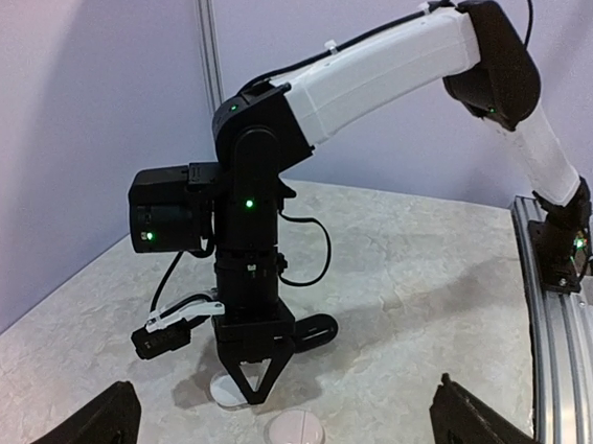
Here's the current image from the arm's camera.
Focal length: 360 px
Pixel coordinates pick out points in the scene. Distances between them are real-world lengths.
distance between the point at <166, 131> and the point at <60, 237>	0.336 m
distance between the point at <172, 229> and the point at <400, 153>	0.602 m
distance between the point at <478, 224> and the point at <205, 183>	0.526 m
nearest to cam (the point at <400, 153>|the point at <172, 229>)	the point at <172, 229>
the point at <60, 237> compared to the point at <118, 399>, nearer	the point at <118, 399>
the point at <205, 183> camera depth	0.265 m
